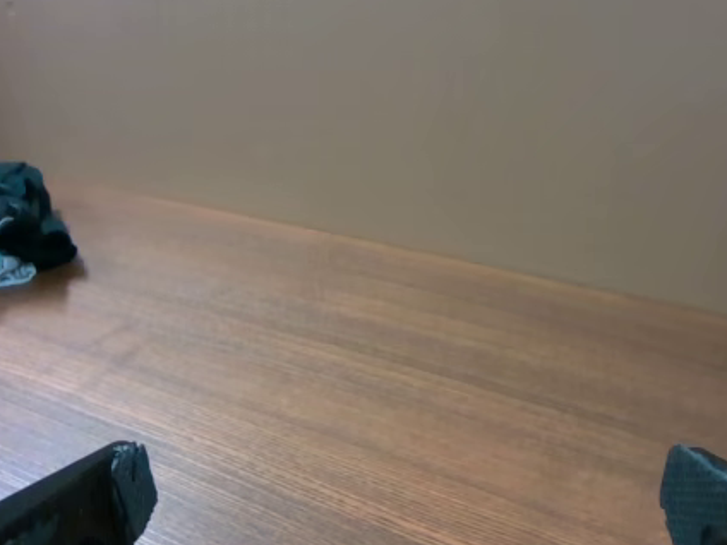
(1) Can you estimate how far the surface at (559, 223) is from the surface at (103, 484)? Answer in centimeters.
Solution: 55.6cm
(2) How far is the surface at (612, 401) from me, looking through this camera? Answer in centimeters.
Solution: The depth is 41.3cm.
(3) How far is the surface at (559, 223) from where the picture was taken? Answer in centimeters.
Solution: That's 57.5cm.
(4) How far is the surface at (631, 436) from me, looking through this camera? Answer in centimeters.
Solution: Depth: 37.7cm.
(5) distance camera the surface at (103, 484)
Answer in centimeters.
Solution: Approximately 8.5cm.
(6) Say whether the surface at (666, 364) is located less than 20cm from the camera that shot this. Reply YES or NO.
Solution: NO
